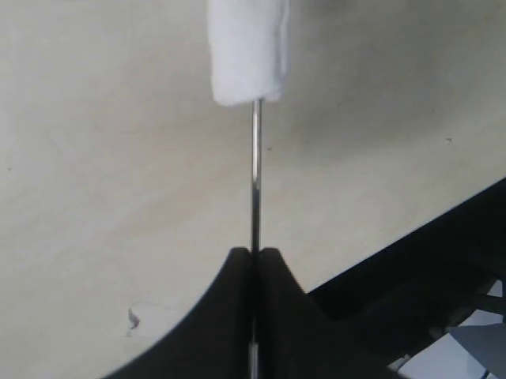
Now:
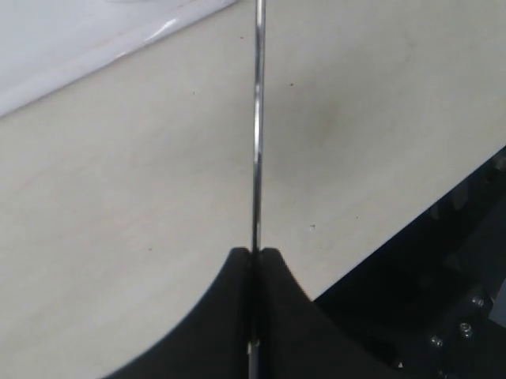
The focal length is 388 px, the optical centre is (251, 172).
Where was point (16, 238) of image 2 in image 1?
[138, 123]
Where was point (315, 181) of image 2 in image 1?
[463, 85]
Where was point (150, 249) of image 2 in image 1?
[268, 149]
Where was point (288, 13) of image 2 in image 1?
out of view
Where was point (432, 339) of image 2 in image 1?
out of view
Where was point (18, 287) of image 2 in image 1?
[138, 175]
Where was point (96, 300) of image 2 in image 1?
[211, 196]
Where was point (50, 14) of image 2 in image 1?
out of view
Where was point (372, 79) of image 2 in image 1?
out of view
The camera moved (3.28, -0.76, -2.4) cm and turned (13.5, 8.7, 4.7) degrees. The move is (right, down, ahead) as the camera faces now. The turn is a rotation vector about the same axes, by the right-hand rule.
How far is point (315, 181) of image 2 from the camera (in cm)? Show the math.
In image 1: (463, 85)
Lens distortion: small
Corrected for the turn = (463, 85) rotated by (-13.5, -8.7, -4.7) degrees = (384, 167)
Parallax in x = 384 - 315 = 69 px
Pixels from centre = 384 - 251 = 133 px
Depth = (focal length · move right - pixels from centre · move ahead) / parallax = (388 · 3.28 - 133 · (-2.4)) / 69 = (1272.64 - (-319.2)) / 69 = 1591.84 / 69 = 23.1 cm
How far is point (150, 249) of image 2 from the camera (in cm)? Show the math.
In image 1: (268, 149)
Lens distortion: small
Corrected for the turn = (268, 149) rotated by (-13.5, -8.7, -4.7) degrees = (210, 242)
Parallax in x = 210 - 150 = 60 px
Pixels from centre = 210 - 251 = -41 px
Depth = (focal length · move right - pixels from centre · move ahead) / parallax = (388 · 3.28 - (-41) · (-2.4)) / 60 = (1272.64 - 98.4) / 60 = 1174.24 / 60 = 19.6 cm
